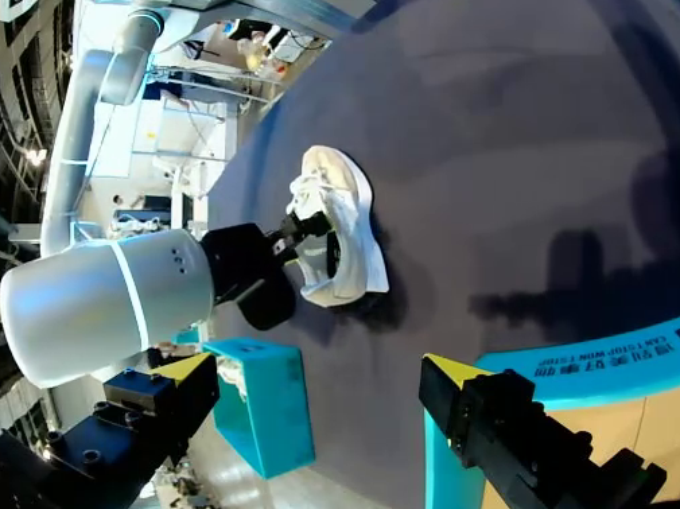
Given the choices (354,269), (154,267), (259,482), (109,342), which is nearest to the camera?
(109,342)

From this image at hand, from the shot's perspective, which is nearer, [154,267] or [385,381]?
[154,267]

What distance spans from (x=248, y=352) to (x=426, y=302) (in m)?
0.422

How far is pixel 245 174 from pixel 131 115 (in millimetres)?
1636

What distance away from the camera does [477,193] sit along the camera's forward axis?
31.4 centimetres

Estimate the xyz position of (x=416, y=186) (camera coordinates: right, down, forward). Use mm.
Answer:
(108, -94, 381)

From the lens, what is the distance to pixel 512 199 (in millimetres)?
280

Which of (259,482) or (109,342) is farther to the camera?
(259,482)

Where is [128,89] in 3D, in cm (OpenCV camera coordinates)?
(-44.1, -35.4, 40.2)

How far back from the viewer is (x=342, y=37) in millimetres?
488

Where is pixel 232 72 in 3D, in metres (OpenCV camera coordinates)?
(-1.353, -2.374, 2.945)

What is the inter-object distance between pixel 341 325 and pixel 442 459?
0.319 meters

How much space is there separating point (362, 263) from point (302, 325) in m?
0.259

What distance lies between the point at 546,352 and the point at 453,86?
349mm

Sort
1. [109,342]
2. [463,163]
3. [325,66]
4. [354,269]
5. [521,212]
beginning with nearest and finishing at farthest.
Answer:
[109,342] < [521,212] < [463,163] < [354,269] < [325,66]

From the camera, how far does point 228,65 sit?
2594 mm

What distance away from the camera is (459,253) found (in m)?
0.334

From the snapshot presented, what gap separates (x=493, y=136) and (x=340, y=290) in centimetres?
28.3

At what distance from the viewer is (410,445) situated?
37.0cm

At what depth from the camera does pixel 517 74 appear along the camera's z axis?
0.250 m

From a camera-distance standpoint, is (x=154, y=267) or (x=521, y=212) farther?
(x=521, y=212)

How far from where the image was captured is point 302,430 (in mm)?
555

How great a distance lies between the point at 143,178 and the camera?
13.251ft
